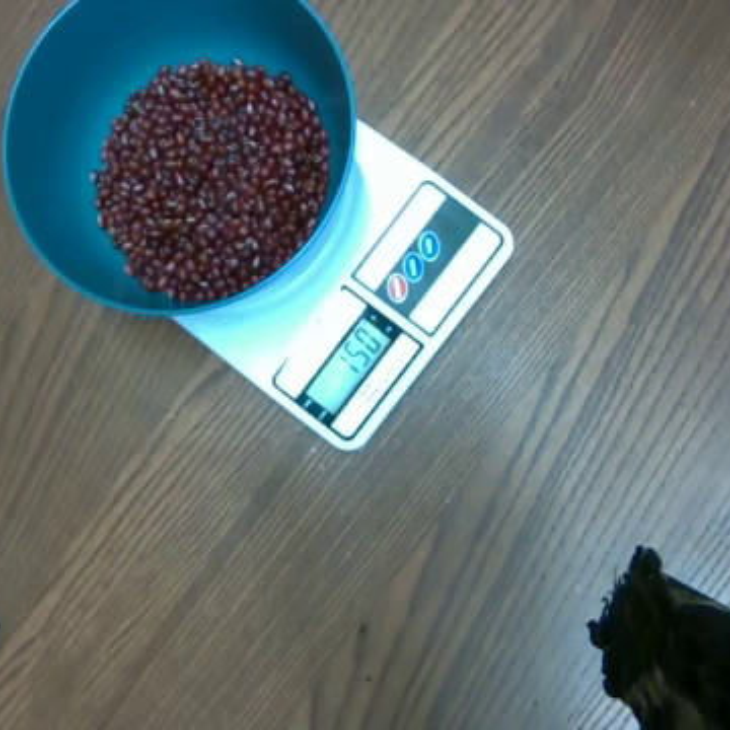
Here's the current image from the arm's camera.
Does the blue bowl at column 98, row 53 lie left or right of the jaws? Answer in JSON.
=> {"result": "left"}
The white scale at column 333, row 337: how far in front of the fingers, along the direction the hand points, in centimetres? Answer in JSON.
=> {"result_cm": 26.4}
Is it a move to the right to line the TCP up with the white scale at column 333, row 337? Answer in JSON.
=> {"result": true}
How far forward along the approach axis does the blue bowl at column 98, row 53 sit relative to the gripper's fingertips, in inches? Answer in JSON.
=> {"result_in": 11.8}
